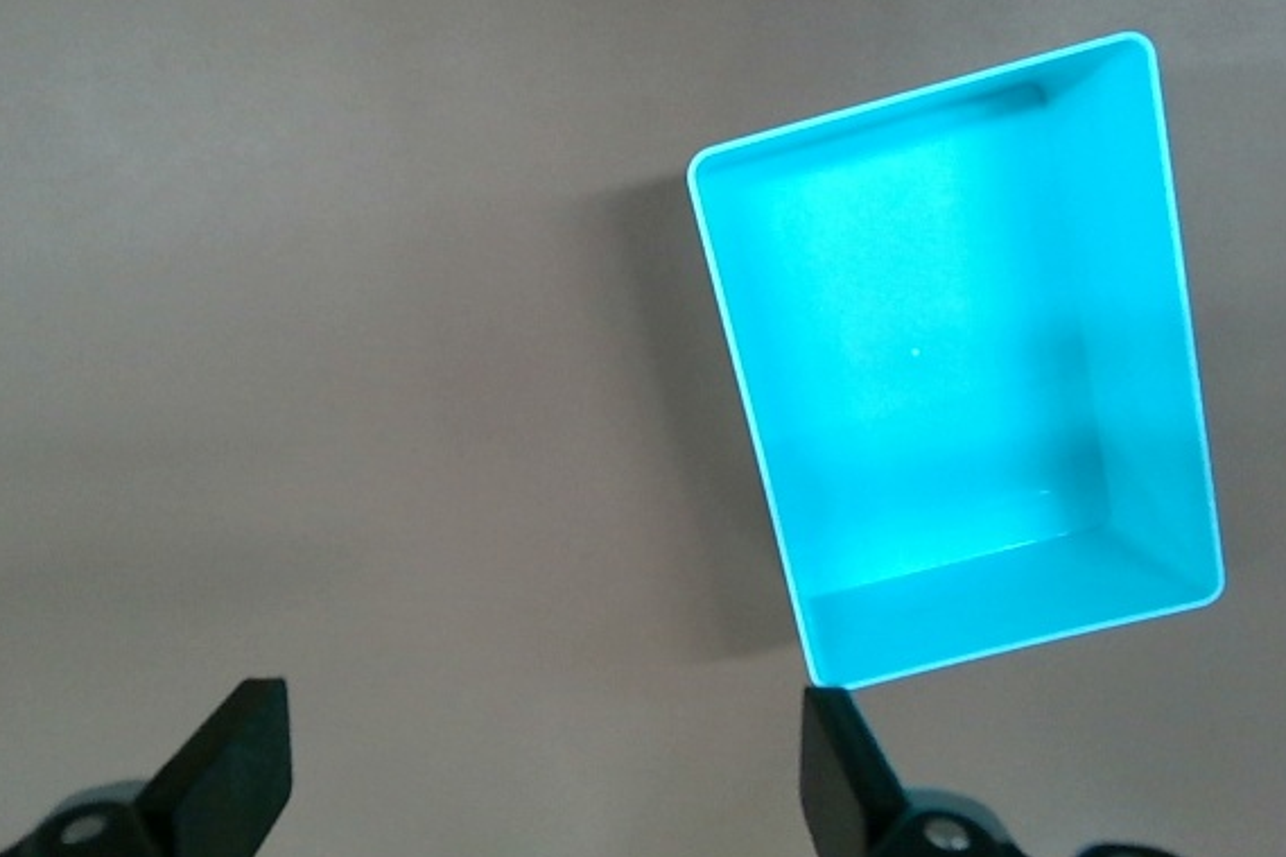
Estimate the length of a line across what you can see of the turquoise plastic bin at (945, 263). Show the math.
Real span ~ 25.2 cm
Edge pixels: (749, 421), (1186, 313)
Span in the image = sqrt((1186 - 749)**2 + (421 - 313)**2) = 450 px
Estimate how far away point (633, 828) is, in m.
0.649
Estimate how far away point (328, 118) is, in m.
0.544
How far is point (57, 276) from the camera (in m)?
0.569
